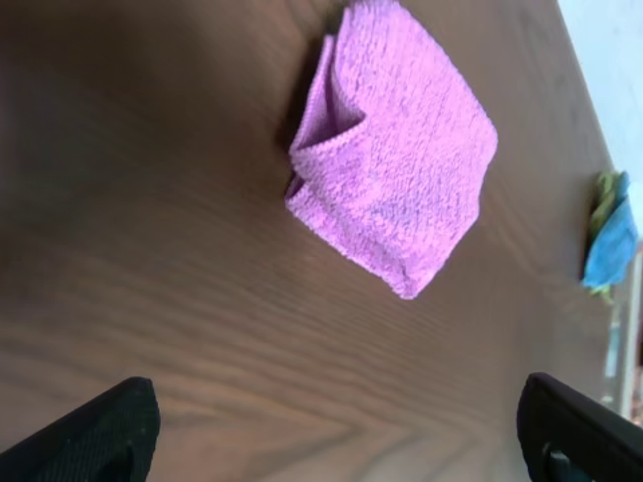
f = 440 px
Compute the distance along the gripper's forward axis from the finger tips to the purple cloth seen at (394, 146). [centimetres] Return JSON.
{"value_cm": 15.4}
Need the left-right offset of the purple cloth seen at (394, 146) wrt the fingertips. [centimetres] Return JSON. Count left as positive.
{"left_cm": -3.3}
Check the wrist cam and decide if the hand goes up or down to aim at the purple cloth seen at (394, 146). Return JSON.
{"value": "up"}
